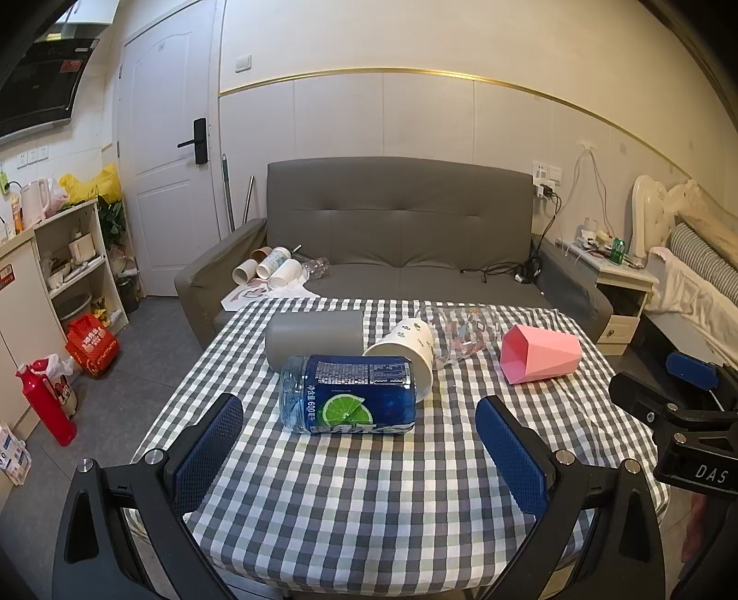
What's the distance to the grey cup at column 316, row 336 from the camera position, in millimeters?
It's about 279 millimeters away.

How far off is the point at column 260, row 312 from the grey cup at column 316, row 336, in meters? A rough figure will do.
It comes to 0.19 meters.

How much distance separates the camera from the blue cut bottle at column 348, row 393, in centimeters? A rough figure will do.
Approximately 21 centimeters.

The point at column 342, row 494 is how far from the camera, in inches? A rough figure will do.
About 8 inches from the camera.

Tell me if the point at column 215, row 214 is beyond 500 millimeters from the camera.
yes

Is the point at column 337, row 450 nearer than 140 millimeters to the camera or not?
no

